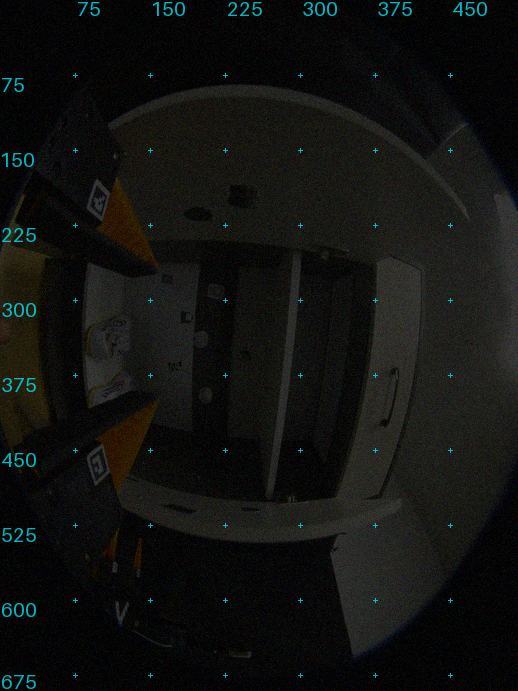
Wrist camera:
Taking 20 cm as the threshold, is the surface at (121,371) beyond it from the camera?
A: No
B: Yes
B
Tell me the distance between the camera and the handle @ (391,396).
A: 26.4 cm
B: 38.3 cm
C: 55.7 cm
B
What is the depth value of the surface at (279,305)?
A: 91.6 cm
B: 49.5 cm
B
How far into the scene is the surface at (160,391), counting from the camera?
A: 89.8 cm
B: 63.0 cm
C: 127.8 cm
B
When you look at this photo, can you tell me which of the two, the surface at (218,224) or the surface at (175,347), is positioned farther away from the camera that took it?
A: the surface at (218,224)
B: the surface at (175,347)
B
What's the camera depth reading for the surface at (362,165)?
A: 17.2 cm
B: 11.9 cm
B
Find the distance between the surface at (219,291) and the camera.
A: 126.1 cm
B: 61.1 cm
B
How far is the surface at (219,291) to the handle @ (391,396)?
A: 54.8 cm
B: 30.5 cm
A
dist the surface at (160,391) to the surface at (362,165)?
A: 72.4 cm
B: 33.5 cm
A
